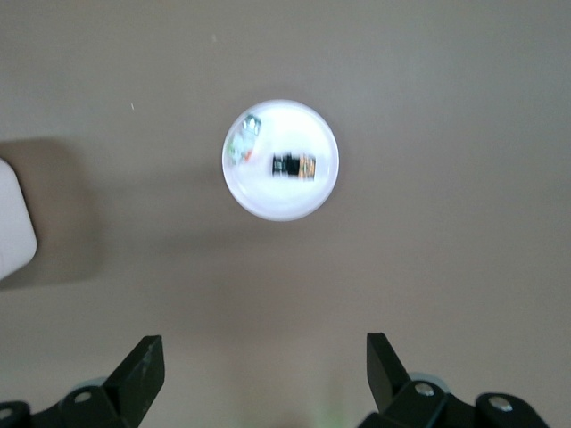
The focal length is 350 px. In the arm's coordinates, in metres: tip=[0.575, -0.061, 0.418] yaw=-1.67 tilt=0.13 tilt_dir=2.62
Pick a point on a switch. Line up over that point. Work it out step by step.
Switch: pixel (293, 166)
Spot straight below the gripper: (291, 193)
Offset right in the picture ≈ 0.004 m
Offset up in the picture ≈ 0.046 m
Picture right, in the arm's axes = (cos(yaw), sin(yaw)) = (cos(-1.67), sin(-1.67)) = (-0.099, -0.995)
Picture up, in the arm's axes = (-sin(yaw), cos(yaw)) = (0.995, -0.099)
Move = offset right * picture right + offset up * picture up = 0.004 * (-0.099, -0.995) + 0.046 * (0.995, -0.099) = (0.045, -0.009) m
New position = tip + move = (0.575, -0.061) + (0.045, -0.009) = (0.620, -0.070) m
Distance to move = sqrt(0.045^2 + (-0.009)^2) = 0.046 m
Already lined up (within 0.02 m)? 0.046 >= 0.02, so no
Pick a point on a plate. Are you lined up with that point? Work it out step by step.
Plate: pixel (268, 201)
Spot straight below the gripper: (291, 193)
Offset right in the picture ≈ -0.039 m
Offset up in the picture ≈ -0.012 m
Picture right, in the arm's axes = (cos(yaw), sin(yaw)) = (cos(-1.67), sin(-1.67)) = (-0.099, -0.995)
Picture up, in the arm's axes = (-sin(yaw), cos(yaw)) = (0.995, -0.099)
Move = offset right * picture right + offset up * picture up = -0.039 * (-0.099, -0.995) + (-0.012) * (0.995, -0.099) = (-0.008, 0.040) m
New position = tip + move = (0.575, -0.061) + (-0.008, 0.040) = (0.567, -0.021) m
Distance to move = sqrt((-0.008)^2 + 0.040^2) = 0.041 m
Lined up (within 0.02 m)? 0.041 >= 0.02, so no
